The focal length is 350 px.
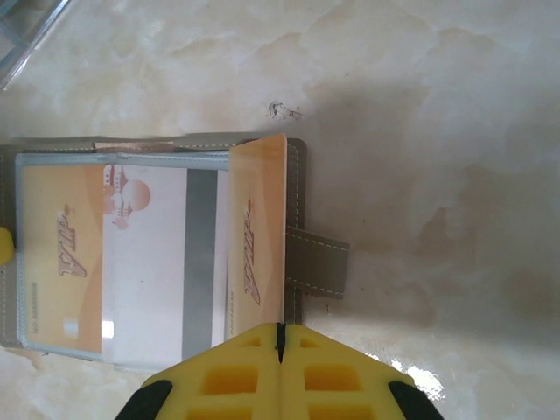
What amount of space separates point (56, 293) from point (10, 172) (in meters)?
0.066

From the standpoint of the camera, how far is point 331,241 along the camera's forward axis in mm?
137

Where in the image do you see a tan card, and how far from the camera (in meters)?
[259, 219], 0.112 meters

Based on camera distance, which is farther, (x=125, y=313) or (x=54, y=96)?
(x=54, y=96)

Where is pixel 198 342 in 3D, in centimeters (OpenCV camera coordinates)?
(-3.4, 5.3, 14.1)

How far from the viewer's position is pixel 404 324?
130 mm

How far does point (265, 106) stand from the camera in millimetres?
142

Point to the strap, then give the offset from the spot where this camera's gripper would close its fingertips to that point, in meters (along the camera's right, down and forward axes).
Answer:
(319,268), offset (0.015, -0.014, 0.045)

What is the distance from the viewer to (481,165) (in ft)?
0.398

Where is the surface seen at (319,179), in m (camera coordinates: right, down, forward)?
(0.016, -0.014, 0.137)

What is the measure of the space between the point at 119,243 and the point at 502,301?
0.153 m

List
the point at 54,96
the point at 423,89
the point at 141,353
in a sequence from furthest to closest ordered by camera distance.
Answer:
the point at 54,96 → the point at 141,353 → the point at 423,89

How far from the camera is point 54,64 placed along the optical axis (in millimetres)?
171

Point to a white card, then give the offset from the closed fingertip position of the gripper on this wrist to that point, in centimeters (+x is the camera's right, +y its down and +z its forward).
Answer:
(144,262), offset (-5.8, -1.4, 5.3)

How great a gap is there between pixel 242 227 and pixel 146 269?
0.054 m

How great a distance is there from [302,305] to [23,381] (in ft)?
0.540

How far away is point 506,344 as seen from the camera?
0.121 metres

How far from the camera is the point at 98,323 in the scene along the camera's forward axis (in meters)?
0.155

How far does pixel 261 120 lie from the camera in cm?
14.3

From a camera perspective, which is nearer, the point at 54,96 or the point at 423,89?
the point at 423,89
